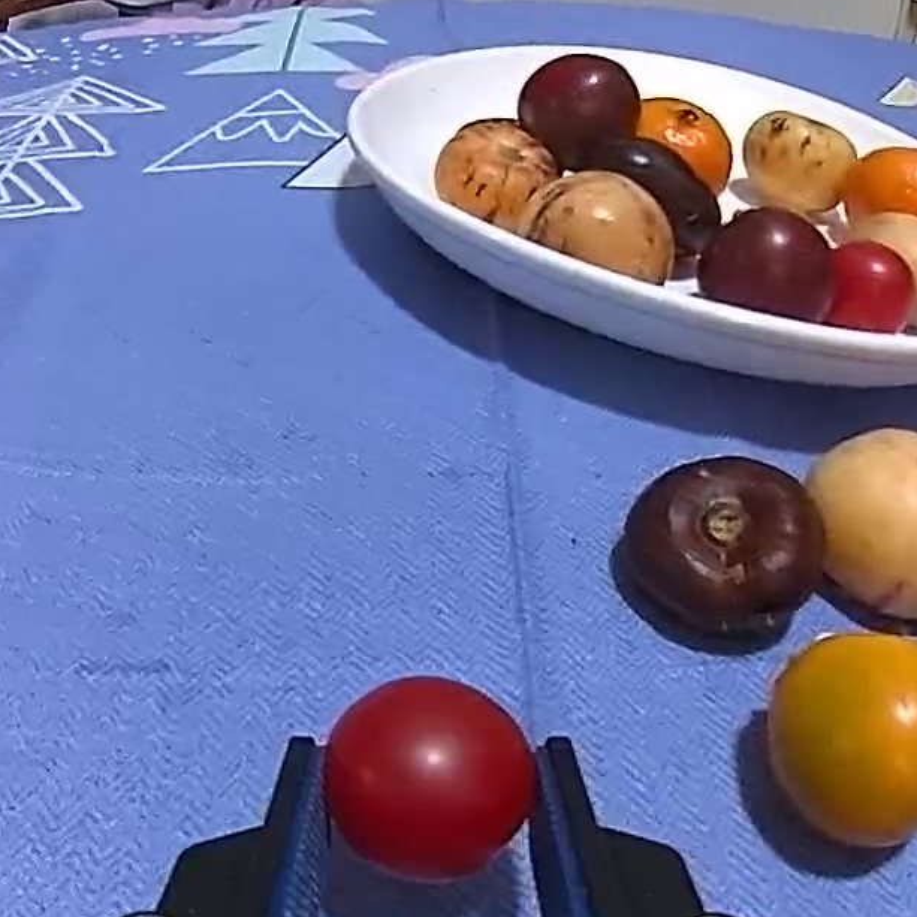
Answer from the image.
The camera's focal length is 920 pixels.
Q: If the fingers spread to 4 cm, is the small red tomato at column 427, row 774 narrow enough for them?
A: Yes.
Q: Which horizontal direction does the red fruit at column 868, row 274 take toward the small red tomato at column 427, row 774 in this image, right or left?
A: Left.
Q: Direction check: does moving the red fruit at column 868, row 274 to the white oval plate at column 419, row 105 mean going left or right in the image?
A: Left.
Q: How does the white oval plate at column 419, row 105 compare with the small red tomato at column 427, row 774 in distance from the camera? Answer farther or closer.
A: Farther.
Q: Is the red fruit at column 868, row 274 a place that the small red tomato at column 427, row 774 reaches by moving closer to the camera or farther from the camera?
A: Farther.
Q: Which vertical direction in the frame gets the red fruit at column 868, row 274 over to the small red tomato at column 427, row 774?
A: Down.
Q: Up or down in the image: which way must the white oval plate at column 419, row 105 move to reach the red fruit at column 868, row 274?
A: Down.
